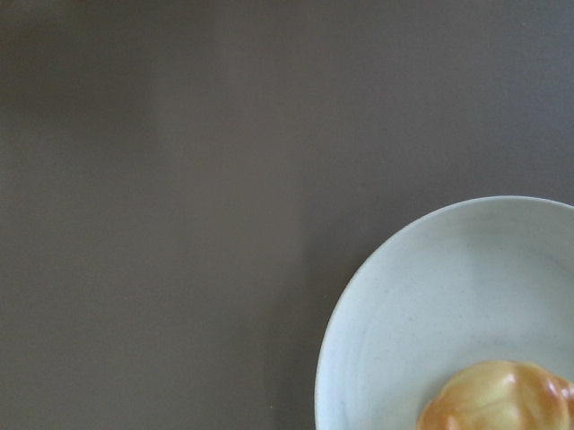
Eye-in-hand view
- What's the distance from my viewpoint to point <73, 24>?
- 259 mm
- How far from point <381, 79> is point <549, 335>?
- 177 mm
- Can you tell how far point <209, 296> is from the camera?
- 239 mm
- In three-dimensional space, how far apart are point <68, 160> and point <40, 47>?
- 75 mm
- Can you tell how far point <40, 47> is from the camera?
- 257 mm
- How far from the camera would you say point <549, 335> is?
- 234 mm
- the depth at point <347, 391>?
- 228 mm
